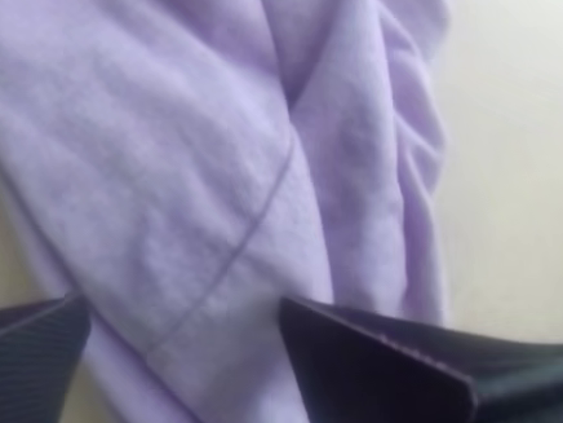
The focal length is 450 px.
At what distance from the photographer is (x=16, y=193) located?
0.099m

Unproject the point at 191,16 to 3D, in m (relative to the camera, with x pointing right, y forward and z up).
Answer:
(-0.021, 0.104, 0.050)

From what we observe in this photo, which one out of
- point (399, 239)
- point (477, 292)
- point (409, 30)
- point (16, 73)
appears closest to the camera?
point (16, 73)

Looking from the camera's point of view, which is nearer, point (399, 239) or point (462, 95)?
point (399, 239)

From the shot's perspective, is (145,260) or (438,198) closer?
(145,260)

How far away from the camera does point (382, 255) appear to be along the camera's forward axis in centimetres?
11.3

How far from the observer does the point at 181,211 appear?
0.101 metres

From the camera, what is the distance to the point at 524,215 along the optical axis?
0.177 metres

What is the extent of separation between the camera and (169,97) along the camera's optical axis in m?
0.100

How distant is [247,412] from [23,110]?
0.314ft

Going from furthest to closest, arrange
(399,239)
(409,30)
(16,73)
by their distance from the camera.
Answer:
(409,30) → (399,239) → (16,73)

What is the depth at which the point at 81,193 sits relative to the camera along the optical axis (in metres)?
0.098

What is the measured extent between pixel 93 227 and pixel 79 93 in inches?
1.30

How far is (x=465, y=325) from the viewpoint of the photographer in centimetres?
18.1

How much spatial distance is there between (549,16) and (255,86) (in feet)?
0.514

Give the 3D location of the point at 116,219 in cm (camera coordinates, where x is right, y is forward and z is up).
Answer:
(-3.9, 10.0, -0.2)

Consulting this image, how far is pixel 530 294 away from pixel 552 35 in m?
0.118

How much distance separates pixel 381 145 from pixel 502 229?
99 millimetres

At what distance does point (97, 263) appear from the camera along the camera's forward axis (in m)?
0.100

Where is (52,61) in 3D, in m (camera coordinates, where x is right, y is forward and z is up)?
(-0.056, 0.095, 0.038)

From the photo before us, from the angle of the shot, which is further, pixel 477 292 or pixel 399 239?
pixel 477 292

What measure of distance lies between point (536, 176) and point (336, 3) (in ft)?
0.397

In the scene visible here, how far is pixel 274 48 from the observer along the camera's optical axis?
0.112m
